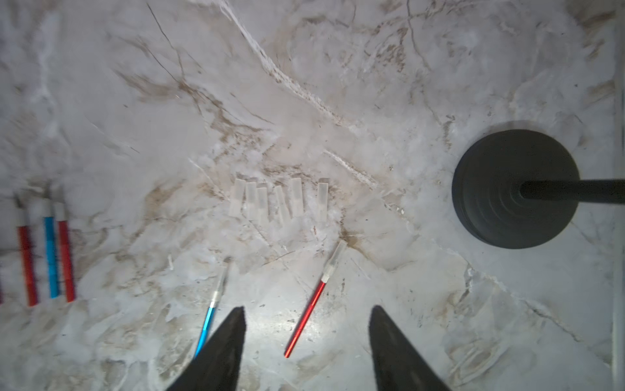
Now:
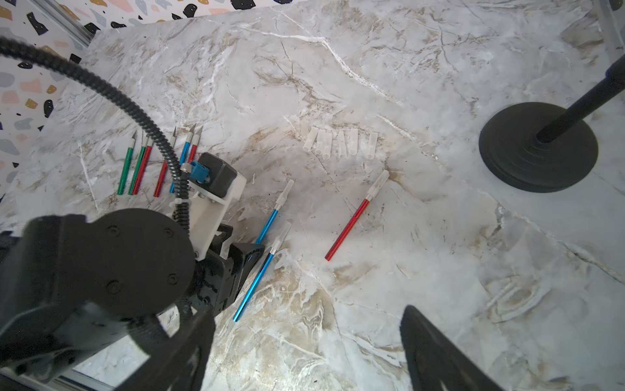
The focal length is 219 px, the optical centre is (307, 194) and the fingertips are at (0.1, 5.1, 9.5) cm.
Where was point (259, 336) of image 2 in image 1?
out of view
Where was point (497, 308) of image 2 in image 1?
[459, 373]
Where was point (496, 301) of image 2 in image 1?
[459, 367]
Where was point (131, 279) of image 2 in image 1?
out of view
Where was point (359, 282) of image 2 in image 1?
[326, 371]
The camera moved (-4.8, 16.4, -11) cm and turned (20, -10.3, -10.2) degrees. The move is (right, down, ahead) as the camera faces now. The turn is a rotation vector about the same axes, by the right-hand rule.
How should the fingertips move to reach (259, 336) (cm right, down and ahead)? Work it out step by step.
Match in image 1: out of view, so can't triangulate
Estimated depth ≈ 28.6 cm
Right of the camera ≈ -6.4 cm
Down from the camera ≈ 17.3 cm
Offset = (right, down, depth) − fingertips = (-6.4, 17.3, 28.6) − (0.1, 5.1, 9.5) = (-6.5, 12.2, 19.1) cm
If I closed now, would that point be between the fingertips? no
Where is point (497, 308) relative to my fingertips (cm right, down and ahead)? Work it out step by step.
Match in image 1: (459, 373)
Lens distortion: small
Corrected for the turn = (459, 373) rotated by (-20, 10.3, 10.2) degrees = (581, 704)
Parallax in y = 704 − 308 = 396 px
Pixels from centre = 704 − 194 = 510 px
Depth = (focal length × move down − pixels from centre × move ahead) / parallax = (219 × 16.4 − 510 × (-11)) / 396 = (3591.6 − (-5610)) / 396 = 9201.6 / 396 = 23.2 cm
Right of the camera ≈ 20.1 cm
Down from the camera ≈ 11.3 cm
Offset = (right, down, depth) − fingertips = (20.1, 11.3, 23.2) − (0.1, 5.1, 9.5) = (20.0, 6.2, 13.7) cm
If I closed now, would that point be between the fingertips? no
